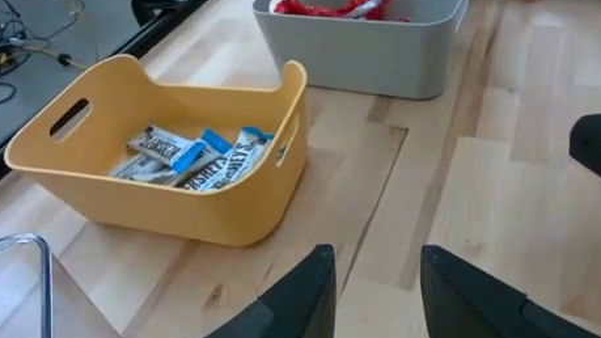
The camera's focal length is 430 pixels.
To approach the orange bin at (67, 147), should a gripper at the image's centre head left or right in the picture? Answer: left
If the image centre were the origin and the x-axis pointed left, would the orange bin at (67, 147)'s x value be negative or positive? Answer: positive
